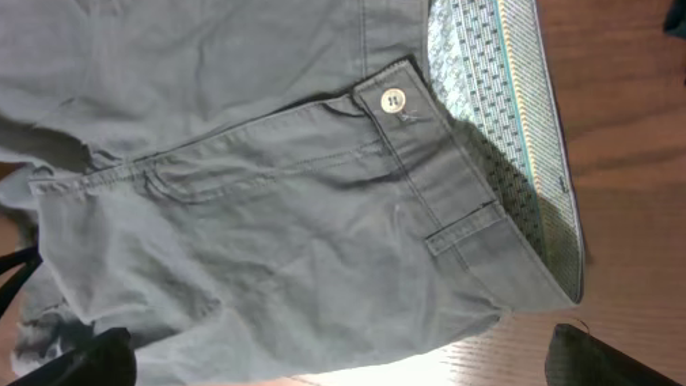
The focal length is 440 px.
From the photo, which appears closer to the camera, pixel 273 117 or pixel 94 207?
pixel 273 117

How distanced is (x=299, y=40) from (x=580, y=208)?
0.20m

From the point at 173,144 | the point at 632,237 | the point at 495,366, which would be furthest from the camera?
the point at 173,144

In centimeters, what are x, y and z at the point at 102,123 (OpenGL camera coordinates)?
(-19.0, 5.5, -34.5)

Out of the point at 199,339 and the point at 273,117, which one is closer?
the point at 273,117

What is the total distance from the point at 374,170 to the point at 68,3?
269 mm

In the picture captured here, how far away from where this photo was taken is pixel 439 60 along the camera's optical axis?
266 mm

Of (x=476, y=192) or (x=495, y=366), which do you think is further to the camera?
(x=495, y=366)

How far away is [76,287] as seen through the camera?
0.36 meters

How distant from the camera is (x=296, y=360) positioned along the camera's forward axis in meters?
0.34

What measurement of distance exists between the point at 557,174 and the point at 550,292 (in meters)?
0.07

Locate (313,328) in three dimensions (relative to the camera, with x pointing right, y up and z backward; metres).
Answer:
(-0.022, -0.101, -0.326)

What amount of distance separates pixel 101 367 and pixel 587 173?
0.26 metres

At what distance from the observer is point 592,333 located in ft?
0.91

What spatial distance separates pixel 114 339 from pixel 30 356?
0.43 meters

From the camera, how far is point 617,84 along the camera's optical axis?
24.3cm

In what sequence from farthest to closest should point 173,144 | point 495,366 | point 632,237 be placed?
point 173,144 → point 495,366 → point 632,237

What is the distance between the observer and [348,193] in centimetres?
29.6

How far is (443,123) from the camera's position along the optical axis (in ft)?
0.88

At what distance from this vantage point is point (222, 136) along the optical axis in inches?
12.48

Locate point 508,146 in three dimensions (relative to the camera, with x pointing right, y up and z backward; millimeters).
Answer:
(98, 28, -264)

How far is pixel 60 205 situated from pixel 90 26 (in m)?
0.14

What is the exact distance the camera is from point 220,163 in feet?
1.06
